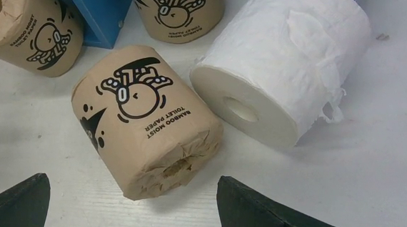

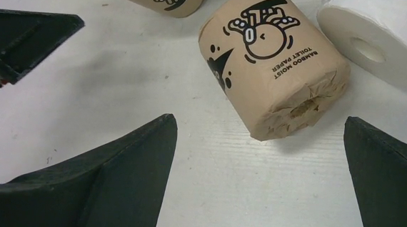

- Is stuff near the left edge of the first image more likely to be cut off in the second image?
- No
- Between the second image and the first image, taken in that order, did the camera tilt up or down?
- Up
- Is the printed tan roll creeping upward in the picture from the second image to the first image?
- No
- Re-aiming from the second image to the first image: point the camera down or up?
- Up
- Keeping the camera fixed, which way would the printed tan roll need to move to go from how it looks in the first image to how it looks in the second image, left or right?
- Right
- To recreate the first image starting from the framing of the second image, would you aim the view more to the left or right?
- Right
